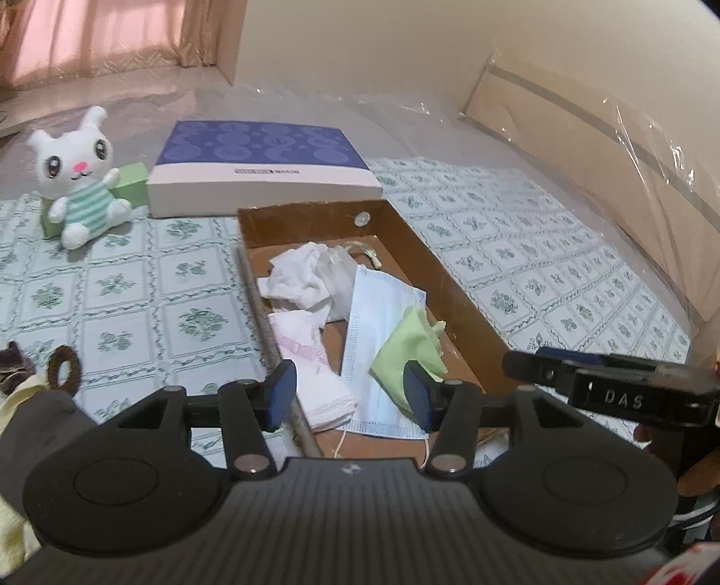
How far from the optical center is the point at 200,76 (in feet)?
3.918

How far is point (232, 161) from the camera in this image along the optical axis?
472mm

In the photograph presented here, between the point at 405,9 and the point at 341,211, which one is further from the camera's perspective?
the point at 405,9

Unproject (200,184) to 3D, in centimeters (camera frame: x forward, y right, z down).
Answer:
(42.0, -21.0, -14.1)

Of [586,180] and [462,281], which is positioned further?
[586,180]

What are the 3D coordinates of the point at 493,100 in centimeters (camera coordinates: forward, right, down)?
(143.9, 74.0, -96.4)

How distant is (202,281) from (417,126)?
3.169ft

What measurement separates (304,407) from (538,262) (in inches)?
21.14

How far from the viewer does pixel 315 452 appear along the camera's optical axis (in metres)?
0.216

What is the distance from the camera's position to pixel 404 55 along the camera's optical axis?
1231 millimetres

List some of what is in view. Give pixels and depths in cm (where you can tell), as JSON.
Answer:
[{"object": "white bunny plush", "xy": [79, 180], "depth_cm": 31.0}, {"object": "green block", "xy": [128, 180], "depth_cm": 41.1}, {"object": "white crumpled cloth", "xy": [299, 275], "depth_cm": 36.8}, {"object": "pink-white pack", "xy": [306, 347], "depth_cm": 31.1}, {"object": "green cloth", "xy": [407, 344], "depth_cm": 31.8}, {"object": "brown hair ring", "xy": [65, 371]}]

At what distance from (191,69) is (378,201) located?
156.7cm

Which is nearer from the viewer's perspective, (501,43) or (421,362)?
(421,362)

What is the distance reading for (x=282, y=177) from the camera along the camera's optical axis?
46.5 cm

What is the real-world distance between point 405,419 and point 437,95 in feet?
5.367

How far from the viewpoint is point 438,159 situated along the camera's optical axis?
0.847m

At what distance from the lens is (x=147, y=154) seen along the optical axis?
544mm

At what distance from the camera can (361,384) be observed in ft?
1.000
